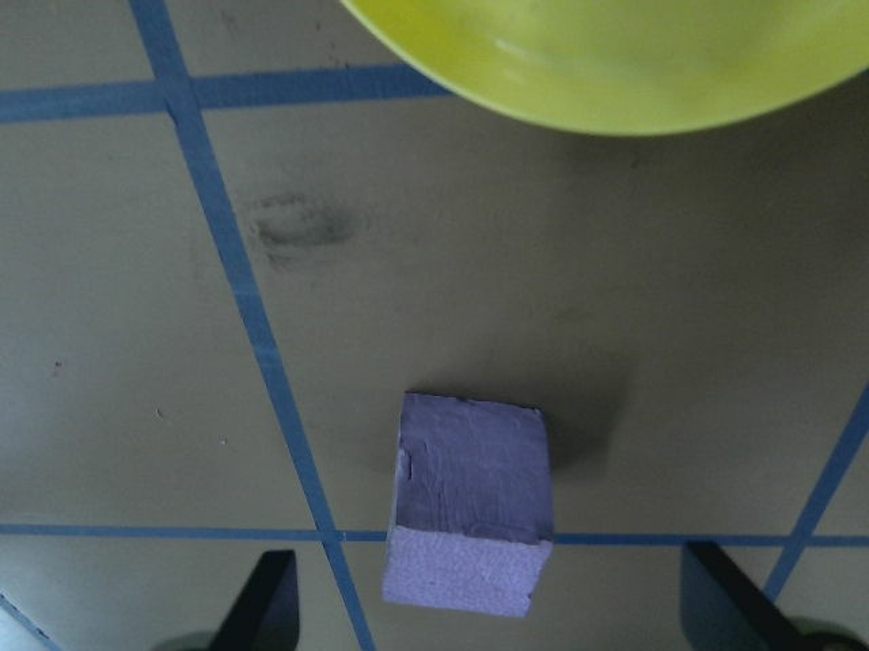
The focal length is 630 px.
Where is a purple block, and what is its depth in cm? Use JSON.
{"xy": [469, 541], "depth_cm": 21.5}
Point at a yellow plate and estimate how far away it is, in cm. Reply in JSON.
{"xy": [595, 67], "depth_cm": 16.7}
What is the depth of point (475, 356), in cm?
24.5
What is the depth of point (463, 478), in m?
0.231
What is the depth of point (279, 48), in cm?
17.6
